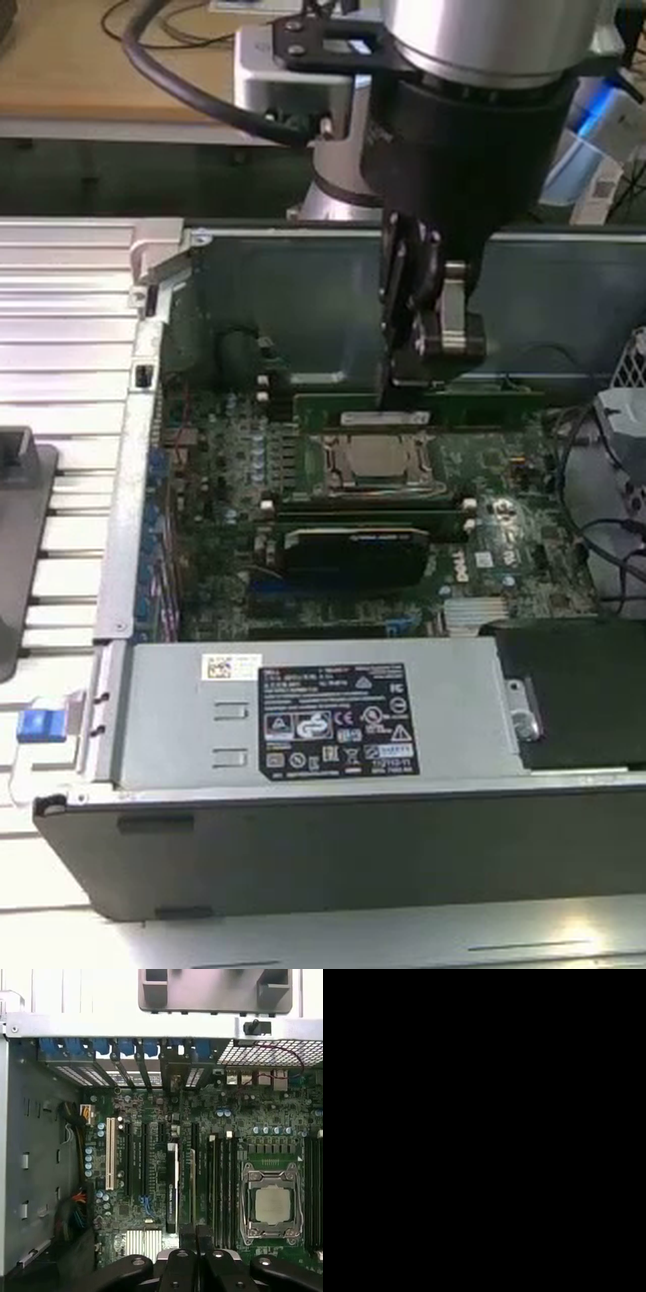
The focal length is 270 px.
In this image, the depth of the socket @ (x=272, y=1204) is roughly 317 mm.
In camera coordinates, the spot at (x=298, y=1116) has a depth of 329 mm.
From where the picture was taken, the stick @ (x=192, y=1184) is about 323 mm away.
